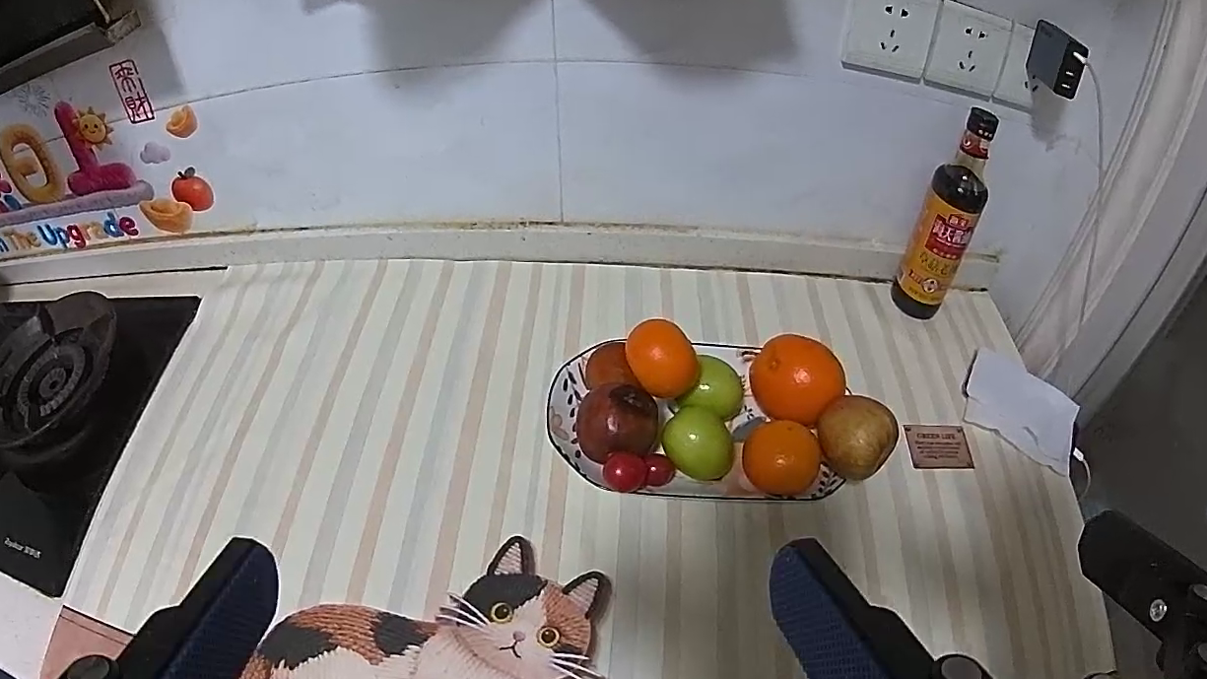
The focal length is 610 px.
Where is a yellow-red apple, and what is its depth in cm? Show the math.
Position in the image: (617, 425)
Endpoints: (576, 424), (658, 424)
Apparent size = 658 − 576 = 82 px
Actual size ≈ 6.3 cm
Distance = focal length × actual size ÷ apparent size = 610 × 6.3 ÷ 82 = 46.9 cm
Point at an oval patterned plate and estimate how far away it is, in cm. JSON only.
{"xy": [564, 387], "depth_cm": 52.4}
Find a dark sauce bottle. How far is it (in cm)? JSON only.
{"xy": [938, 220], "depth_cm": 49.1}
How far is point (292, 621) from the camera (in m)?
0.420
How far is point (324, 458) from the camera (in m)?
0.520
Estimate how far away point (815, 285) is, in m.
0.620
